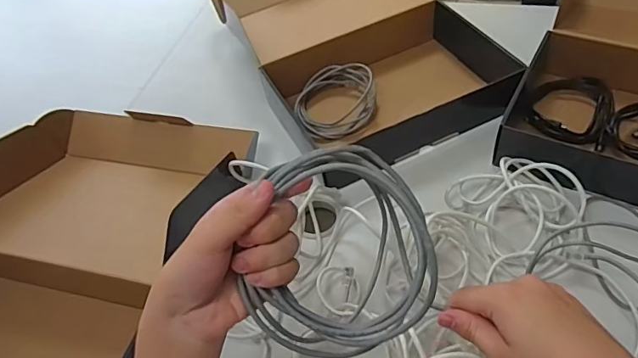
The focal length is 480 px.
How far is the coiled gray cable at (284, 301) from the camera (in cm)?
34.2
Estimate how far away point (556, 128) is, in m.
0.71
